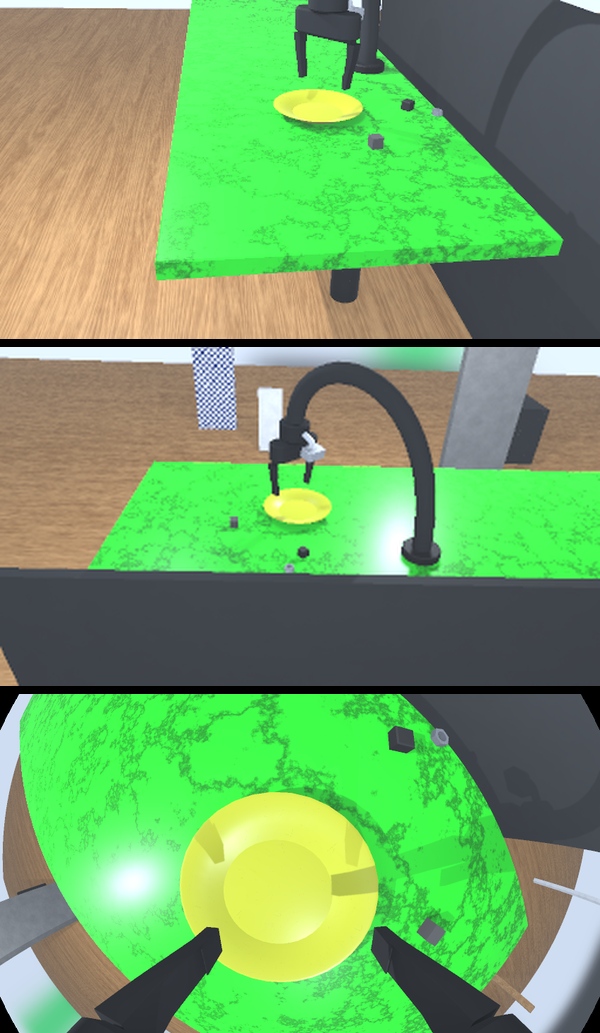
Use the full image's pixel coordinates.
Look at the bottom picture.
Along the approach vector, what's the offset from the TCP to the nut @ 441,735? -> The nut @ 441,735: 6.6 cm.
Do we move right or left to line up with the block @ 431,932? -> For the block @ 431,932, it's right.
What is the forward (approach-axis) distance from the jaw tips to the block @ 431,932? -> 5.5 cm.
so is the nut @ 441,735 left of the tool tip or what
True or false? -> False
